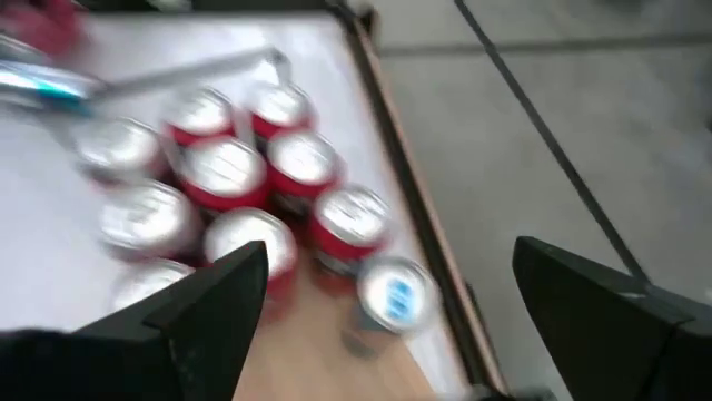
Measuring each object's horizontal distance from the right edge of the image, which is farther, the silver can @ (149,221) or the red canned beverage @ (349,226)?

The silver can

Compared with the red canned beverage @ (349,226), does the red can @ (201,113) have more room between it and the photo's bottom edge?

Yes

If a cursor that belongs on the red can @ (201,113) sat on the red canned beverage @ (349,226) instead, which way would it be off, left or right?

Right

